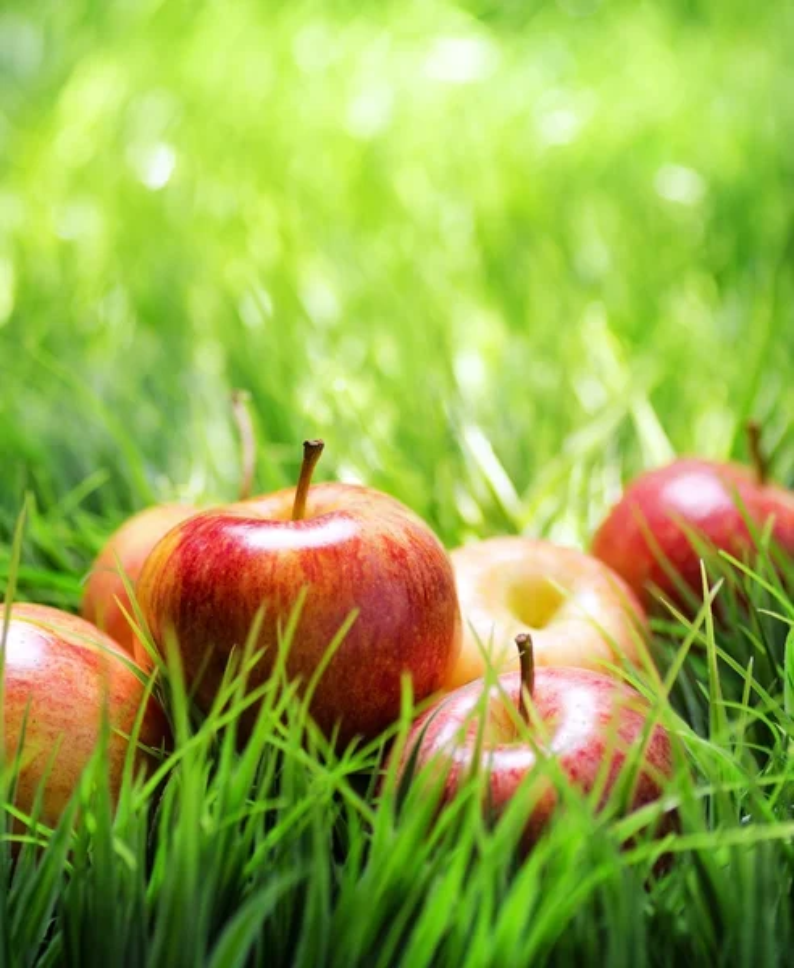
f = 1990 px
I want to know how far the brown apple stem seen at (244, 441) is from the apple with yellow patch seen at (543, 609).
0.101 m

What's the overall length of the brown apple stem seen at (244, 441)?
0.031 m

